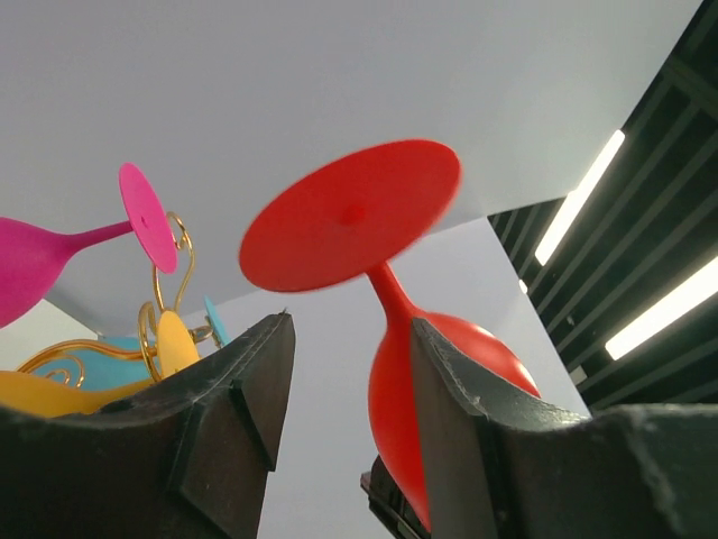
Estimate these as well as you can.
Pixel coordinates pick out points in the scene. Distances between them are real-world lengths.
I'm wondering how far the point at 194,392 is from the point at 526,395. A rough figure will do.
The distance is about 6 centimeters.
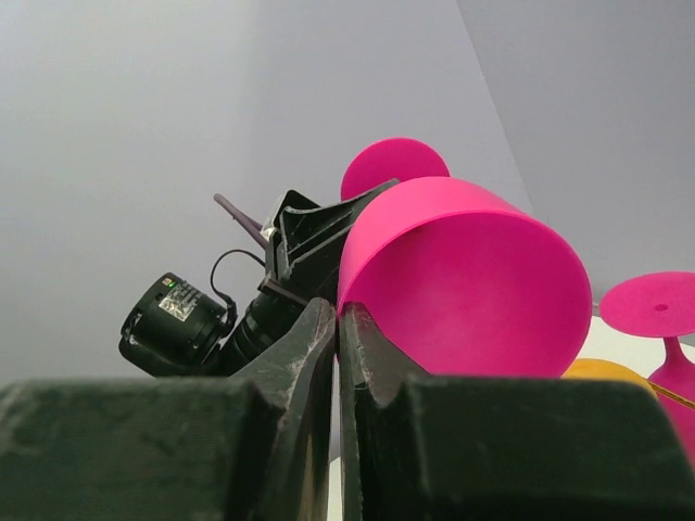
I'm wondering how far the point at 620,58 is from the point at 518,325. A rough figure will do.
The distance is about 58 centimeters.
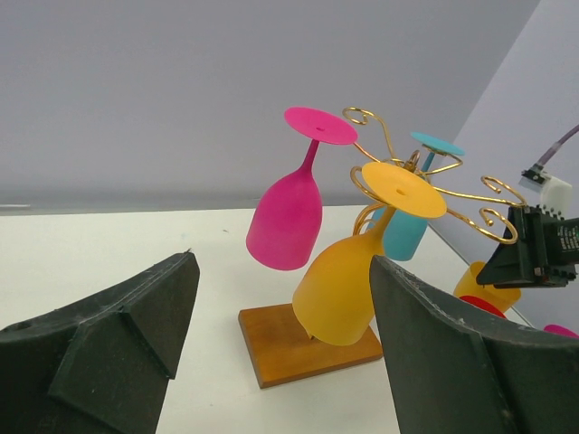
I'm wondering how far the point at 102,371 is from the point at 78,69. A rough figure will do.
The distance is about 59 centimeters.
